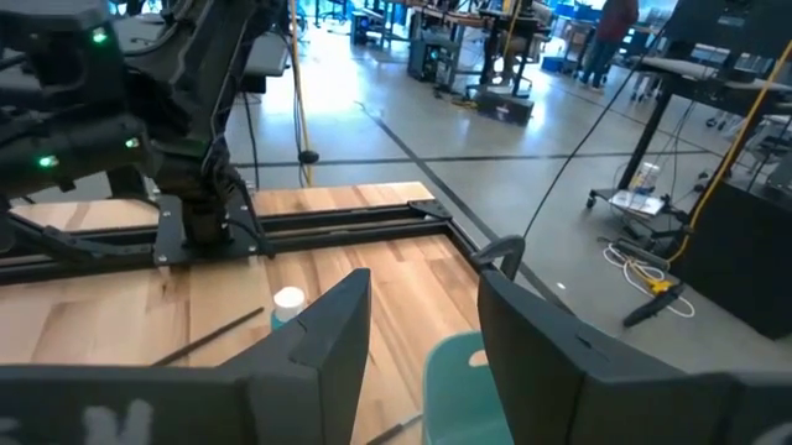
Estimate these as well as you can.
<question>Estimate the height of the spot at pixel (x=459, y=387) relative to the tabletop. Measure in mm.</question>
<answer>Its height is 58 millimetres.</answer>
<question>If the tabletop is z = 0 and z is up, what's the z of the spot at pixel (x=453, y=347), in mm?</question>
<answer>It's 109 millimetres up.</answer>
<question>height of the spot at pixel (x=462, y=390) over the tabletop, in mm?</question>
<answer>Its height is 53 millimetres.</answer>
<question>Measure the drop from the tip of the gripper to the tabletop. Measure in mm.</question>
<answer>The tips are 292 millimetres up.</answer>
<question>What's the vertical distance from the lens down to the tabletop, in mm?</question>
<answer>It's 366 millimetres up.</answer>
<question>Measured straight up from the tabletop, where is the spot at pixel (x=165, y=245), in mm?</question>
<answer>It's 25 millimetres up.</answer>
